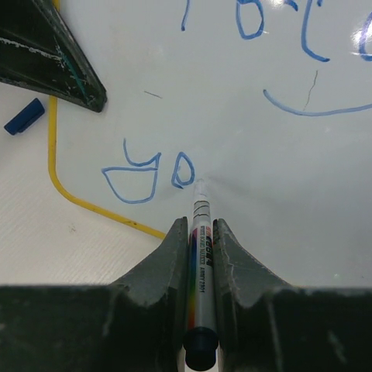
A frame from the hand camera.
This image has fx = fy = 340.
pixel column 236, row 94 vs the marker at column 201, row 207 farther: Pixel column 236, row 94.
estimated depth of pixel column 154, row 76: 20.9 cm.
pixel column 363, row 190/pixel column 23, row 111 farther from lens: Pixel column 23, row 111.
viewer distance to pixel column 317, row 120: 19.0 cm.
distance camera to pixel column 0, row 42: 19.7 cm.
